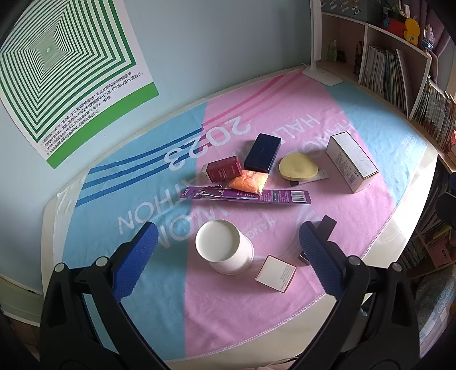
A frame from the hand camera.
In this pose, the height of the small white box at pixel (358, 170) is 4.9 cm.
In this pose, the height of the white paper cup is 8.6 cm.
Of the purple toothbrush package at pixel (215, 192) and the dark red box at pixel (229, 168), the purple toothbrush package is less tall.
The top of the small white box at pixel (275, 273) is 4.0 cm above the tabletop.
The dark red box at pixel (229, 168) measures 3.6 cm across.
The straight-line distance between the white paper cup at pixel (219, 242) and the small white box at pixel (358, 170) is 25.1 cm.
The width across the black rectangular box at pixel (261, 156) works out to 5.1 cm.
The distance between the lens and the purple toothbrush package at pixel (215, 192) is 31.1 cm.
